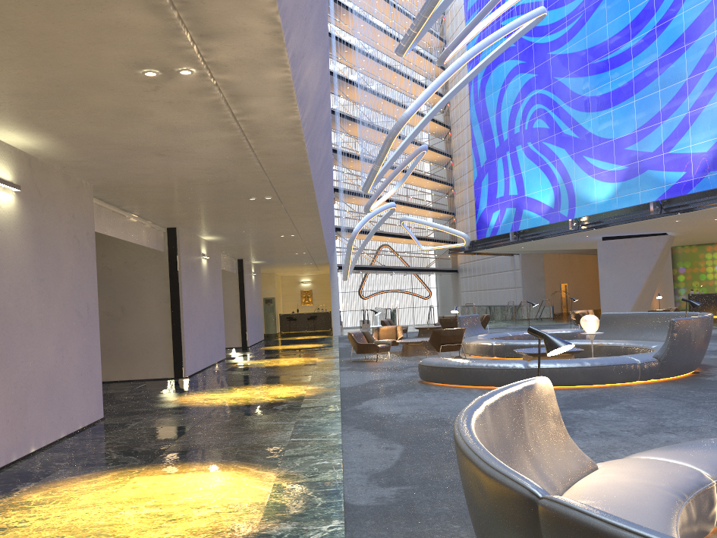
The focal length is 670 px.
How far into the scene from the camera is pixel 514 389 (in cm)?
376

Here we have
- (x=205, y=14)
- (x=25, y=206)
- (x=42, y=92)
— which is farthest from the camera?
(x=25, y=206)

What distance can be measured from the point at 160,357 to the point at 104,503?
10134mm

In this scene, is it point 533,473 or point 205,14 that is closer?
point 533,473

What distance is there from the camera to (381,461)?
624 centimetres

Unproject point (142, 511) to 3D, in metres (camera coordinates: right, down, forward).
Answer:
(-1.65, 1.86, 5.06)

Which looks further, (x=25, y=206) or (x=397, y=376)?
(x=397, y=376)

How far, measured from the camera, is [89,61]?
5.18 metres

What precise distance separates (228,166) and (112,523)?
18.0 feet

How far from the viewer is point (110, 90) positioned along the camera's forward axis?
5868 millimetres

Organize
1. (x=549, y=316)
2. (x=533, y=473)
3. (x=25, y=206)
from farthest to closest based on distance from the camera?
(x=549, y=316) → (x=25, y=206) → (x=533, y=473)

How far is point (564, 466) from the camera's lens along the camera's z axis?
3.91m

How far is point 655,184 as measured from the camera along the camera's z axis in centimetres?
2766

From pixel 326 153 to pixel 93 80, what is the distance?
5664mm

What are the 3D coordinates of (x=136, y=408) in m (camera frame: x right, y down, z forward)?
(-3.55, 2.24, 10.66)

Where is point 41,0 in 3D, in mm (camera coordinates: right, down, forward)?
(-1940, -1641, 4156)

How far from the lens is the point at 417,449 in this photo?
6679mm

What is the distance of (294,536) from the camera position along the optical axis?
4.35 metres

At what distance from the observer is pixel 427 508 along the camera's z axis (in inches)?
188

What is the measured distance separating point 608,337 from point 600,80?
19.5 metres

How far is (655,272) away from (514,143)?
10.3 metres

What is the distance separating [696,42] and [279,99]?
80.0 feet

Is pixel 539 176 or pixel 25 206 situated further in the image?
pixel 539 176
